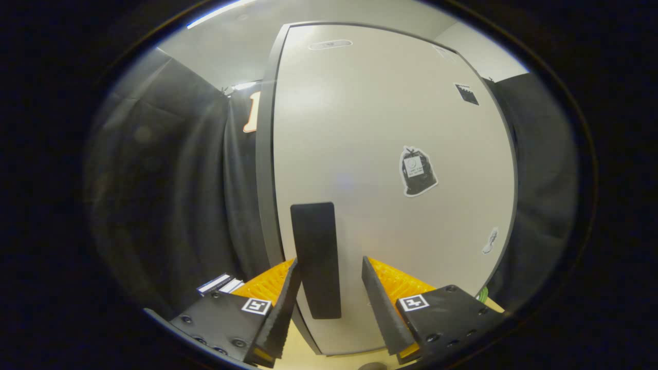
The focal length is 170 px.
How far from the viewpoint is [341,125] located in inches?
6.45

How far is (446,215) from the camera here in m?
0.16

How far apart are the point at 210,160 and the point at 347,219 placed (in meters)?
0.75

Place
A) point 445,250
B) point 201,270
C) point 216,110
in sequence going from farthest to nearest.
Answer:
point 216,110 > point 201,270 > point 445,250

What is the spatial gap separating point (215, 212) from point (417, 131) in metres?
0.80

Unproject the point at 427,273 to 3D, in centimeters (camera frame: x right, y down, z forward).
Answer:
(11.4, 11.3, 15.6)

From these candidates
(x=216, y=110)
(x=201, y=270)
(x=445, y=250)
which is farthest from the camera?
(x=216, y=110)

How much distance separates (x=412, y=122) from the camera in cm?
16.2

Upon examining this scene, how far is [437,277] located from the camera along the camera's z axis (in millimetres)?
156

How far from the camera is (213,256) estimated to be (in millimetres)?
556

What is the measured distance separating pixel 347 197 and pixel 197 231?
0.71m

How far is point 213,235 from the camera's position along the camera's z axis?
0.59 meters

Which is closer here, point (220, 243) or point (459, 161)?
point (459, 161)

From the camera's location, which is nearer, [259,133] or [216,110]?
[259,133]

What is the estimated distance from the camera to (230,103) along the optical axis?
2.189 ft

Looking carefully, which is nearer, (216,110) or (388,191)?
(388,191)

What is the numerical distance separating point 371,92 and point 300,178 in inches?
5.61

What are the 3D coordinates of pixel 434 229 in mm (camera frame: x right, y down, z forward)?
(111, 48, 158)

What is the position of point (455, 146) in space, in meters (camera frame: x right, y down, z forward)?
(0.150, -0.063, 0.160)

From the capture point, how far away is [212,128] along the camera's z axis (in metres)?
0.60

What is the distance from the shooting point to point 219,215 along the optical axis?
2.091 feet

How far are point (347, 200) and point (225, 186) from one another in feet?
2.39

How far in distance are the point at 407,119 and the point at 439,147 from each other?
51 millimetres
